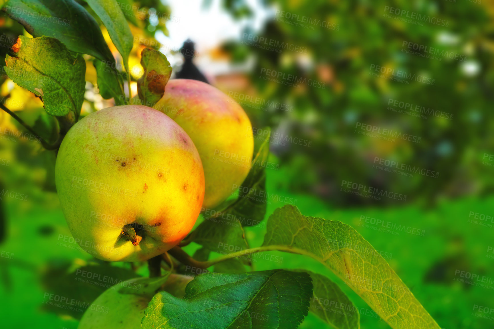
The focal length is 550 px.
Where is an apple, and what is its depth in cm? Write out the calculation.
Location: (129, 183)
Endpoints: (117, 106), (139, 260)
Span in the image = sqrt((139 - 117)^2 + (260 - 106)^2) = 156 px
True span: about 7.1 cm
Distance = focal length * true span / span in the image = 550 * 7.1 / 156 = 25.0 cm
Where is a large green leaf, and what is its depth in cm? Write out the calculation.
Location: (49, 73)
Endpoints: (16, 43), (81, 104)
Span in the image = sqrt((81 - 16)^2 + (104 - 43)^2) = 89 px
True span: about 4.3 cm
Distance = focal length * true span / span in the image = 550 * 4.3 / 89 = 26.6 cm
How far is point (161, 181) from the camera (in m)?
0.248
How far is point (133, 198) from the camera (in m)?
0.244
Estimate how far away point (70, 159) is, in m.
0.250
